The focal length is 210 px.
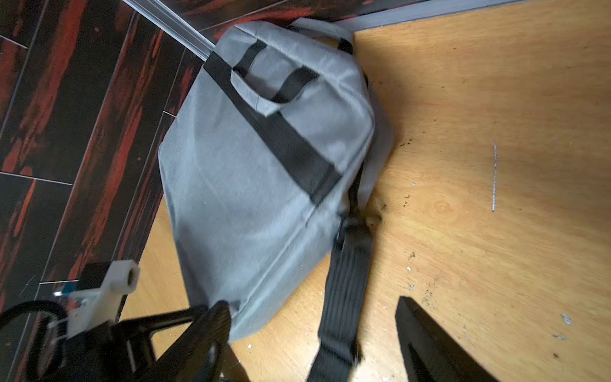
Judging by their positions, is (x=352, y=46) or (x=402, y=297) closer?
(x=402, y=297)

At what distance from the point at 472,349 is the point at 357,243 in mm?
106

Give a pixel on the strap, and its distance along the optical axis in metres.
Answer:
(347,280), 0.203 metres

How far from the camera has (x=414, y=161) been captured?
20.7 centimetres

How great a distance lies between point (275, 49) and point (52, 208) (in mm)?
619

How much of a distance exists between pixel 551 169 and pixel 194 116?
0.42 metres

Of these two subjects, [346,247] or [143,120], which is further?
[143,120]

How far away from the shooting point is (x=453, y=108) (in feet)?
0.65

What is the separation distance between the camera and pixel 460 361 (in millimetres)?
61

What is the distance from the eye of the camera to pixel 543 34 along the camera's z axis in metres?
0.17

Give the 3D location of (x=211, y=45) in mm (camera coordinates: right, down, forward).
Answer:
(-254, -366, 580)

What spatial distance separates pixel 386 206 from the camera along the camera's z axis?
0.699 ft

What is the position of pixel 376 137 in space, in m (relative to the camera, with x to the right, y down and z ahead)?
(0.067, -0.045, 0.200)

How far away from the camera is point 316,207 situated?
19.1 centimetres

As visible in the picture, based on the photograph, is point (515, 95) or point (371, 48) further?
point (371, 48)

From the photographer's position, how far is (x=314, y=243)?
0.655ft

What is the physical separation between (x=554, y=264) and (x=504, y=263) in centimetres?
2.5

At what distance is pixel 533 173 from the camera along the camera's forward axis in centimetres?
15.7
